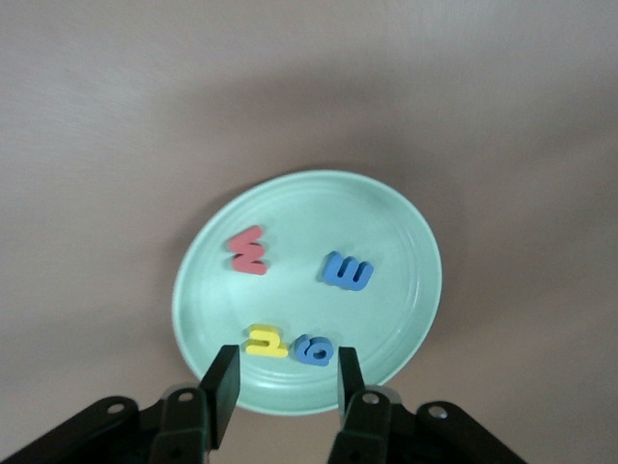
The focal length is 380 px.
distance from the spot at pixel x=253, y=230 to the spot at pixel x=388, y=223?
A) 10.1 cm
B) 15.8 cm
Answer: A) 10.1 cm
Find the depth of the spot at pixel x=253, y=230.
A) 14.1 cm
B) 48.2 cm
C) 26.1 cm
Answer: C) 26.1 cm
Find the depth of the spot at pixel x=331, y=320.
A) 20.4 cm
B) 46.4 cm
C) 30.8 cm
Answer: C) 30.8 cm
How far is the spot at pixel x=454, y=68 to the spot at pixel x=331, y=320?
A) 21.1 cm
B) 9.9 cm
C) 44.8 cm
Answer: A) 21.1 cm
68 cm: is the spot at pixel x=388, y=223 farther than that from the camera?
A) No
B) Yes
Answer: A) No
is the spot at pixel x=454, y=68 behind the spot at pixel x=137, y=98 depth-wise
A) No
B) Yes
Answer: B) Yes
distance camera the spot at pixel x=385, y=22
A) 12.6 cm
B) 24.3 cm
Answer: B) 24.3 cm
